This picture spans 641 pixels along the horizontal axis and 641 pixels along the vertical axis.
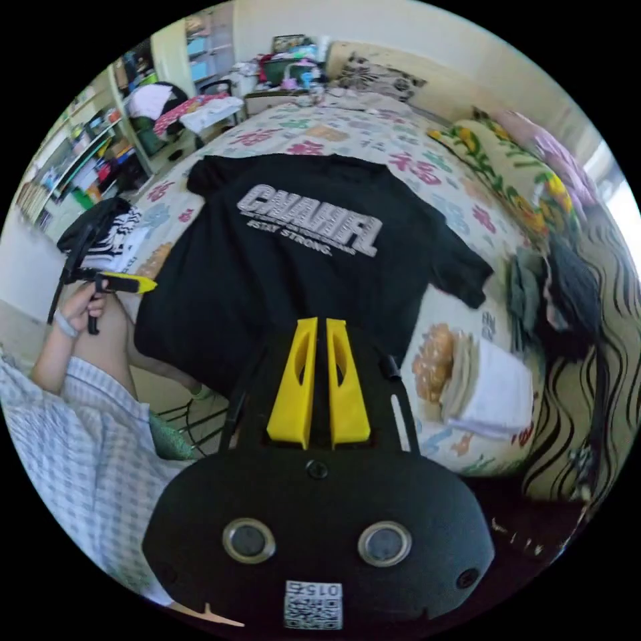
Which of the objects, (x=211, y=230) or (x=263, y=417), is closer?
(x=263, y=417)

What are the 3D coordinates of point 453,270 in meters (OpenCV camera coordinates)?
(0.273, -0.116, 0.329)

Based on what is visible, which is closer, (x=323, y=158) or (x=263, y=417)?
(x=263, y=417)

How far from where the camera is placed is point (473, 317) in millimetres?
309

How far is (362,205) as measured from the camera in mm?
362

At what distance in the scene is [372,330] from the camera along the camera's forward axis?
0.967 ft

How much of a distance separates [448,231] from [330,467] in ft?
1.653

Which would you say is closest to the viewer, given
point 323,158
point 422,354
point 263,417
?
point 263,417

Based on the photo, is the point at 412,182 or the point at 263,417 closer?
the point at 263,417

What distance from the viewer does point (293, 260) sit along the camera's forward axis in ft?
1.055

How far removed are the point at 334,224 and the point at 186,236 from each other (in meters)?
0.335

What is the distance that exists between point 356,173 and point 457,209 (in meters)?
0.295

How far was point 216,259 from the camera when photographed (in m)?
0.321

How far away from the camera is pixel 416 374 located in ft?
0.927

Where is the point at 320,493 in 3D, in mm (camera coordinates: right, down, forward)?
(-1, 45, 39)

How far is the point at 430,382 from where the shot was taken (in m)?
0.279

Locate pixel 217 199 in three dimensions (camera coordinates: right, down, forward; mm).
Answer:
(-263, -315, 360)

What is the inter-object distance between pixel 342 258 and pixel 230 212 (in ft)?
0.914

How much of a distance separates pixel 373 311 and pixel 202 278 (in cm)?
32.3

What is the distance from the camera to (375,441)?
5.6 centimetres

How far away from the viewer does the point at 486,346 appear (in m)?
0.258

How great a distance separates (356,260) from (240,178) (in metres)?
0.398

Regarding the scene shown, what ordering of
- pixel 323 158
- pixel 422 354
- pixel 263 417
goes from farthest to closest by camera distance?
1. pixel 323 158
2. pixel 422 354
3. pixel 263 417
